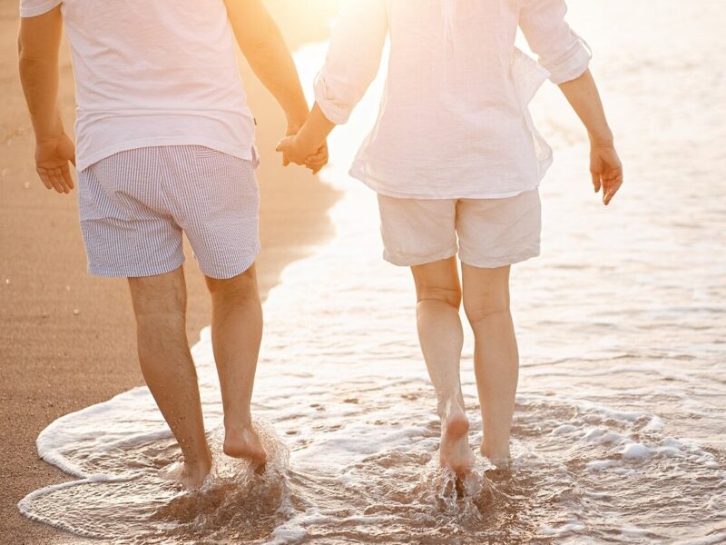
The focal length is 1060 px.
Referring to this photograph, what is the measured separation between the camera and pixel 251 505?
132 inches

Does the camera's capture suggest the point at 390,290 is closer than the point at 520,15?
No

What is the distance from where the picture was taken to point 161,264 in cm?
331

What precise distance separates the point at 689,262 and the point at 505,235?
335 centimetres

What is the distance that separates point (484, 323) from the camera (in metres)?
3.55

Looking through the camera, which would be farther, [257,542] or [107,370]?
[107,370]

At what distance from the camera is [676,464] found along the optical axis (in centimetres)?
369

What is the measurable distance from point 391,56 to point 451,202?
0.50m

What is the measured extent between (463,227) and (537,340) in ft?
5.91

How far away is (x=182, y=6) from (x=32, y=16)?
1.58 feet

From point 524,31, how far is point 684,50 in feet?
46.2

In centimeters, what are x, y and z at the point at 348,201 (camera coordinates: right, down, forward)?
(-11, -53, 792)

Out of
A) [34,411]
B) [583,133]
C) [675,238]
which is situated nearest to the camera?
[34,411]

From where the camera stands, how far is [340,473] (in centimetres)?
369

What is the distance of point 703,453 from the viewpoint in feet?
12.3

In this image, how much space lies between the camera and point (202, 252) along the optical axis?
333 centimetres

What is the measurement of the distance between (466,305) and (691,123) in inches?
330

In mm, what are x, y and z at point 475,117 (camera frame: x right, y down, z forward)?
(351, -481, 3279)

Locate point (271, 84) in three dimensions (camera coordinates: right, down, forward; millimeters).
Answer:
(-310, -641, 3592)

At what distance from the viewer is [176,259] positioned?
3.36 m

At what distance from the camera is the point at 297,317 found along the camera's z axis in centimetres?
548

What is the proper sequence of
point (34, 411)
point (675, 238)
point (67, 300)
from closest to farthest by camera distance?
1. point (34, 411)
2. point (67, 300)
3. point (675, 238)

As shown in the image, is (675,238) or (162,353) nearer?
(162,353)
